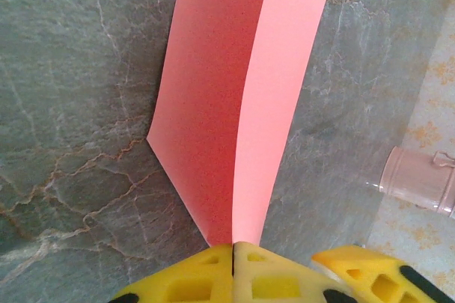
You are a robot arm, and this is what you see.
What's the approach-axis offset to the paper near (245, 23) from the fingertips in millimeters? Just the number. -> 18
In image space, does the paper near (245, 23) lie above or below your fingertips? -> above
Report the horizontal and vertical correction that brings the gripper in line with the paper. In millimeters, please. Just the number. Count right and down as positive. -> (1, -68)
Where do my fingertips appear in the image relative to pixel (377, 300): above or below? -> above
